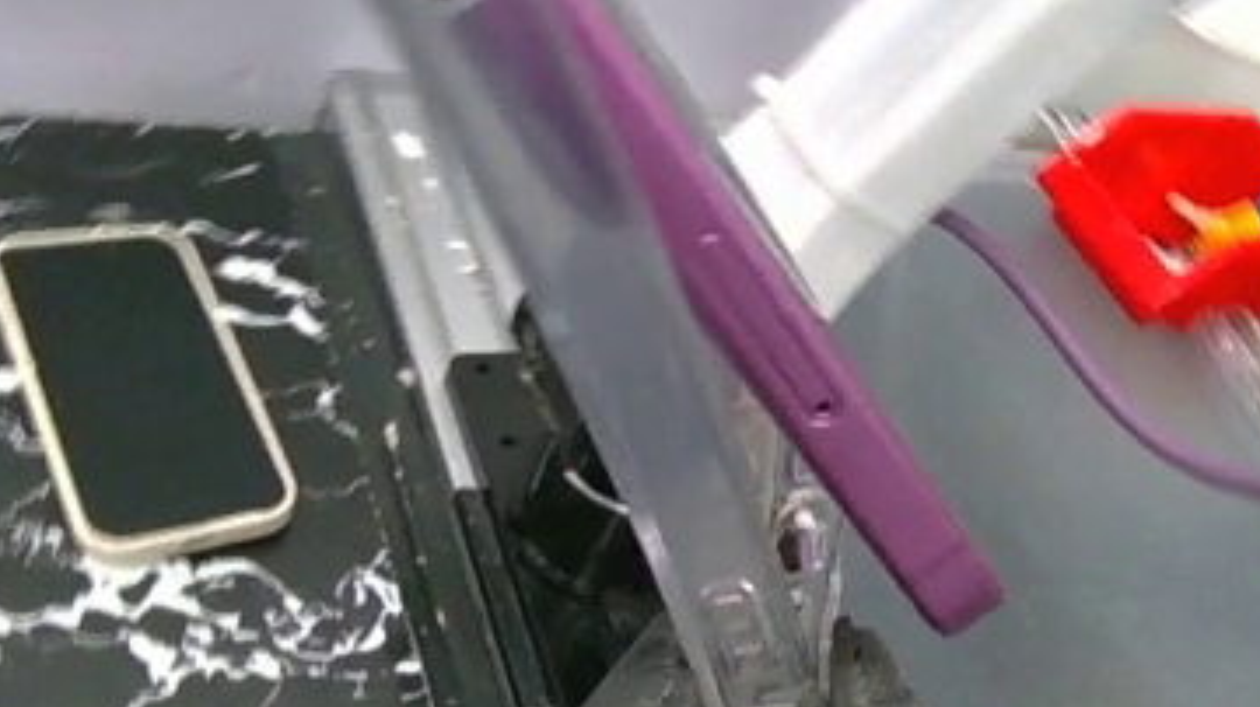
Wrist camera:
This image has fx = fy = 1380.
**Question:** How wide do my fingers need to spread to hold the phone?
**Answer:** Approximately 78 mm.

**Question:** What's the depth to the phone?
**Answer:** I'd say 507 mm.

